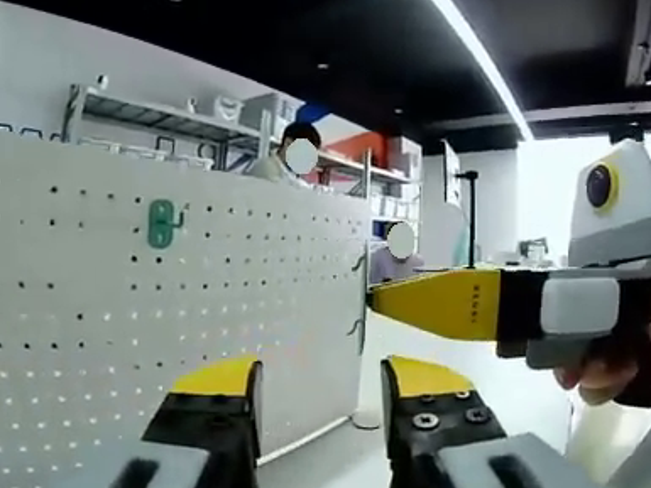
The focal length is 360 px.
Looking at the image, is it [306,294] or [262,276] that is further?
[306,294]

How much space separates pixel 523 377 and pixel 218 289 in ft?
2.282

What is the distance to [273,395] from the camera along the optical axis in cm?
42.3

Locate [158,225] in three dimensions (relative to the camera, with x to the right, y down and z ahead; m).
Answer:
(-0.148, -0.013, 0.293)

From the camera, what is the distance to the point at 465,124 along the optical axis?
4.924 meters

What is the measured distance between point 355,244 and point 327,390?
0.747 feet

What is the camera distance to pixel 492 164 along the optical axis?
17.257ft

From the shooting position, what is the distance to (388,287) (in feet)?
0.441

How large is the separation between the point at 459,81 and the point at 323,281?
401.7 centimetres

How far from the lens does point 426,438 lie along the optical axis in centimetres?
7.2

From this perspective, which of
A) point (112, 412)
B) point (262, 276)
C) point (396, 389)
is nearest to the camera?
point (396, 389)

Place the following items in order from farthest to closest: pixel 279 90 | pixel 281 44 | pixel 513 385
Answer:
pixel 279 90, pixel 281 44, pixel 513 385

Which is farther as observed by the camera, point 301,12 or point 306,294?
point 301,12

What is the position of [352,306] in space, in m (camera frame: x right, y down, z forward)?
(0.041, 0.096, 0.541)

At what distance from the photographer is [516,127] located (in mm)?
4818

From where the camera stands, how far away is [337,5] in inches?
92.30

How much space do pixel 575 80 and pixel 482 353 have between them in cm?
414.8

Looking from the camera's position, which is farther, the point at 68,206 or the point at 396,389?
the point at 68,206

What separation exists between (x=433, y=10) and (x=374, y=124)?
261.0cm

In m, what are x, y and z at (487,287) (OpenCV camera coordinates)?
(0.057, 0.017, 0.117)

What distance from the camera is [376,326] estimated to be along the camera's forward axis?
46.98 inches

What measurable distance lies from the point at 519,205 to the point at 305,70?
12.686 ft

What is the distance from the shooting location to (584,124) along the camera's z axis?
13.976 ft
